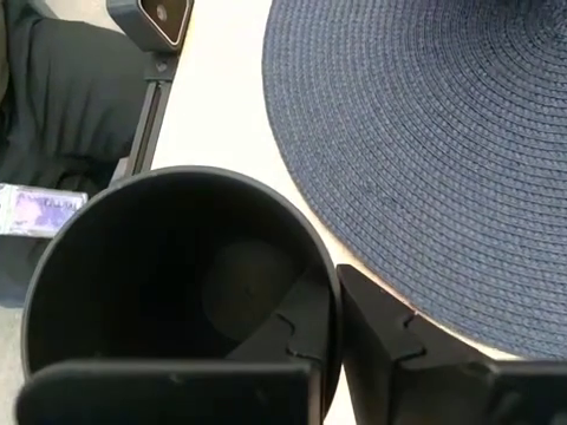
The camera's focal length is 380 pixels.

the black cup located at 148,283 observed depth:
5.4 in
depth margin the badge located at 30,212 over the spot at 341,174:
12.1 in
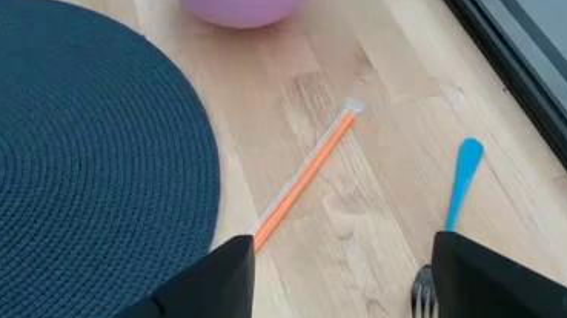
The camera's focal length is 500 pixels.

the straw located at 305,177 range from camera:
14.4 in
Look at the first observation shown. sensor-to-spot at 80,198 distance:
23.4 in
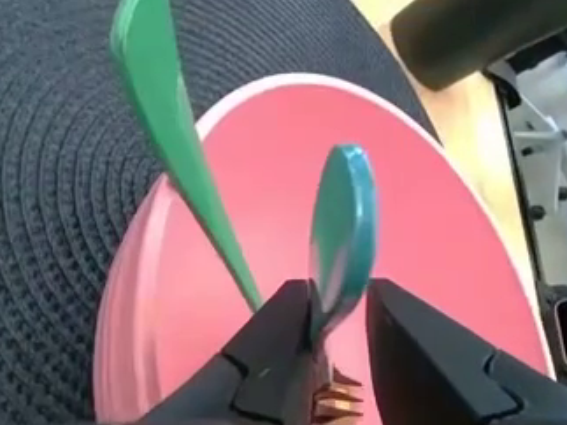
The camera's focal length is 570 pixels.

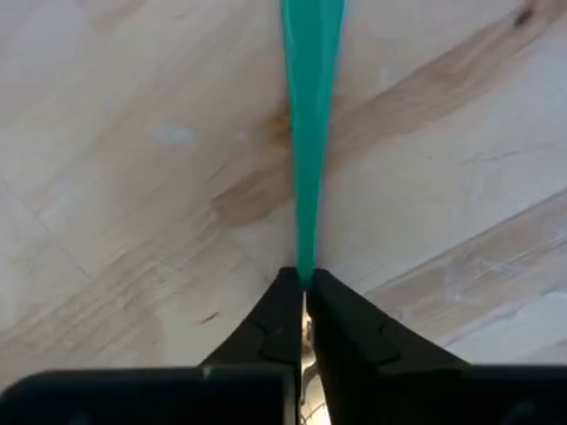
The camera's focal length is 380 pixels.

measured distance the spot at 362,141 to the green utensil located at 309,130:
0.6 in
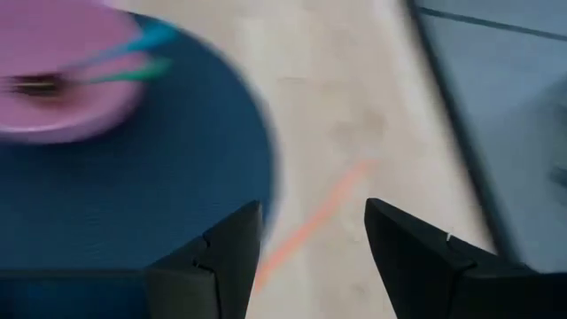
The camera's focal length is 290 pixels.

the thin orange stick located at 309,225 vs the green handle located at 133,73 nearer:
The green handle
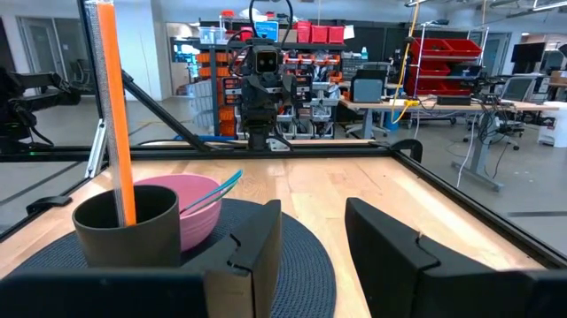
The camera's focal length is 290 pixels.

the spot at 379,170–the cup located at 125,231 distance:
23.5 in
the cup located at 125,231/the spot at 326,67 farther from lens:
The spot at 326,67
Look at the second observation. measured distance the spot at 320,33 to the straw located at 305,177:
6.3 in
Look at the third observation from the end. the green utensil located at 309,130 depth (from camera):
3.8 in
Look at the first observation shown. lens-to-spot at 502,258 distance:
7.8 in
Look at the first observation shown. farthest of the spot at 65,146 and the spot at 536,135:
The spot at 65,146
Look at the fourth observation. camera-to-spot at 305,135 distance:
3.8 in
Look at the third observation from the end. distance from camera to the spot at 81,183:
4.0 in
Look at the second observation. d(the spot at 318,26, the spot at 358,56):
1.9 in
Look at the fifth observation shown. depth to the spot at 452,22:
86.9 in
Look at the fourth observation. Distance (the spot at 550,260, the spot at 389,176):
2.2 in
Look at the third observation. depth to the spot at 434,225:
8.0 in
